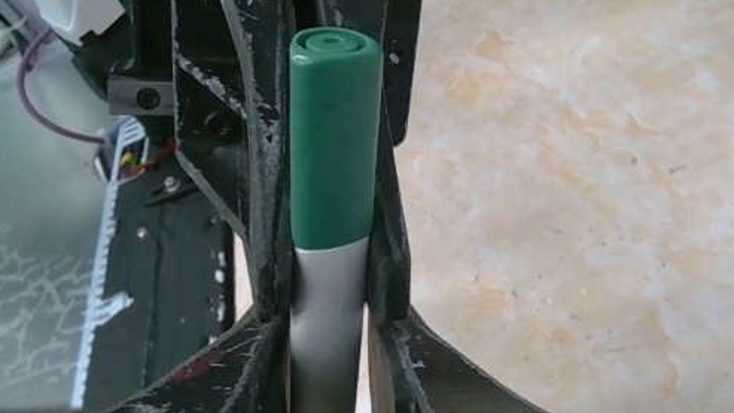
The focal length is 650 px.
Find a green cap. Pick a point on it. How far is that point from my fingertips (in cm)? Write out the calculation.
Where the fingertips would meet: pixel (334, 290), depth ≈ 14.9 cm
Green cap: pixel (335, 55), depth ≈ 8.8 cm
Forward = object depth − fingertip depth = 8.8 − 14.9 = -6.1 cm
Right of the fingertips ≈ 0.2 cm
Down from the fingertips ≈ -4.0 cm
Total distance = √(forward² + right² + down²) = √((-6.1)² + 0.2² + (-4.0)²) = 7.3 cm
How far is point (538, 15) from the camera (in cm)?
52.8
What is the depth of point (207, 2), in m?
0.144
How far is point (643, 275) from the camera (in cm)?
36.5
